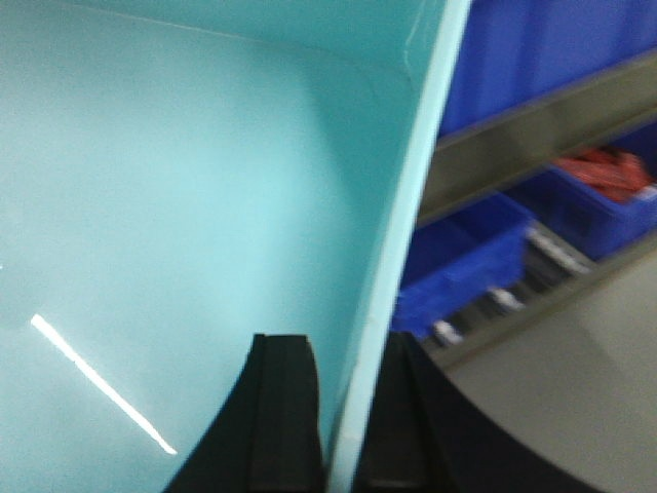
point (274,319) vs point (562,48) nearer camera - Point (274,319)
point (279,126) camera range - 0.205 m
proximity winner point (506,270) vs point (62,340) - Point (62,340)
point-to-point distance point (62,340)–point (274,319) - 0.072 m
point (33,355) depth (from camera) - 0.173 m
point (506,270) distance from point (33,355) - 1.098 m
